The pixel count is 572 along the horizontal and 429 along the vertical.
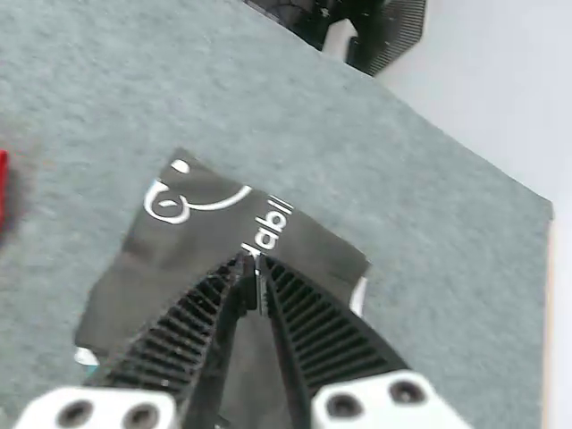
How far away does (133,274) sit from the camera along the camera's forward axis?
0.237m

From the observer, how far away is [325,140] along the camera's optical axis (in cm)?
39.6

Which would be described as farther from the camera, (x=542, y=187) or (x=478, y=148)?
(x=478, y=148)

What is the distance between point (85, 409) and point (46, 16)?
330 millimetres

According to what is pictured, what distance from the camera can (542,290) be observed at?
19.30 inches

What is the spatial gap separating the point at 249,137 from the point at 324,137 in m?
0.080

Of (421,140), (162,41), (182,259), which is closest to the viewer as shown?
(182,259)

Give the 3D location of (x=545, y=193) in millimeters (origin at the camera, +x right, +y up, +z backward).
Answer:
(375, 24, -579)

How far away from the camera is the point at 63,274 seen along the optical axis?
0.272 m

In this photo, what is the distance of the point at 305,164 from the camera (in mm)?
379

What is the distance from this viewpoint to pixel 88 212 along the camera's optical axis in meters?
0.288

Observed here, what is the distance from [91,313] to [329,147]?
0.259 m

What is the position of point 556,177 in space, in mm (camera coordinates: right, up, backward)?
(388, 47, -575)

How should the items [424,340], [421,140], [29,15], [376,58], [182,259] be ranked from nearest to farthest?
[182,259] → [29,15] → [424,340] → [421,140] → [376,58]

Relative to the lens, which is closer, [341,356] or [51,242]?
[341,356]

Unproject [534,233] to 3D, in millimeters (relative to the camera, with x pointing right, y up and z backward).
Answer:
(315, -29, -509)

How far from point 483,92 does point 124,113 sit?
27.49 inches

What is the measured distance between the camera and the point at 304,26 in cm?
122.5

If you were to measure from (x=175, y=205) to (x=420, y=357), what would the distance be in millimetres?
273

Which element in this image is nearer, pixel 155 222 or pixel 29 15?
pixel 155 222

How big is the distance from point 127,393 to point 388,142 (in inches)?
15.72

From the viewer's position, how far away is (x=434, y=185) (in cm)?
45.0

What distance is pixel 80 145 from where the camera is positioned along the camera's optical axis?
296 mm
